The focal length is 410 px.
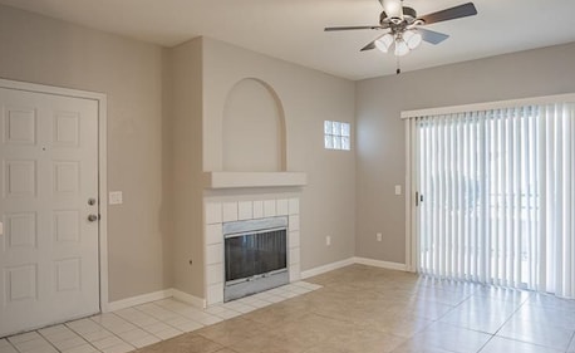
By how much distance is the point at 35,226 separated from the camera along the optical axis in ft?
12.4

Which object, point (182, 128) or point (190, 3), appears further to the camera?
point (182, 128)

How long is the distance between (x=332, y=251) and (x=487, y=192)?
2.20m

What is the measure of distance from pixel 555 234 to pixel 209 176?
369cm

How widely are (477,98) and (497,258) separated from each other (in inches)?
74.9

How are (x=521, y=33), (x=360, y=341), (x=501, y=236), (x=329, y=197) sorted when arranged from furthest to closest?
(x=329, y=197) → (x=501, y=236) → (x=521, y=33) → (x=360, y=341)

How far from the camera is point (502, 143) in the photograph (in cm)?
462

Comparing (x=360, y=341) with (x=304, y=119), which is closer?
(x=360, y=341)

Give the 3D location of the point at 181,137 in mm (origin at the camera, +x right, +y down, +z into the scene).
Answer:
(-1127, -420, 4515)

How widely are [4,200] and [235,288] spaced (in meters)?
2.25

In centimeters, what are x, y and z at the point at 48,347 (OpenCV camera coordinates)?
(-185, 132, 338)

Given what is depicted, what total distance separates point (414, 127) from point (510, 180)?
1.38 meters

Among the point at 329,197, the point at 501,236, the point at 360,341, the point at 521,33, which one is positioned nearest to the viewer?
the point at 360,341

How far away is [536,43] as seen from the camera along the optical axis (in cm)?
424

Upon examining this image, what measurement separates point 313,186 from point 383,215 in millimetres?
1153

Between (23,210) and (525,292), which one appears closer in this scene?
(23,210)

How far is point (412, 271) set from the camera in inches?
216

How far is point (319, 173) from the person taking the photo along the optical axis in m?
5.61

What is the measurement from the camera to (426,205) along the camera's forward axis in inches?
210

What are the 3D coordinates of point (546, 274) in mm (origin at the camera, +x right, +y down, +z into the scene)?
(2807, 1059, 4338)

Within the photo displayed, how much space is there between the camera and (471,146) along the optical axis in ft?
16.1

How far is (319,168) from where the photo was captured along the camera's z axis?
5611 millimetres

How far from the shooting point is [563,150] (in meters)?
4.19
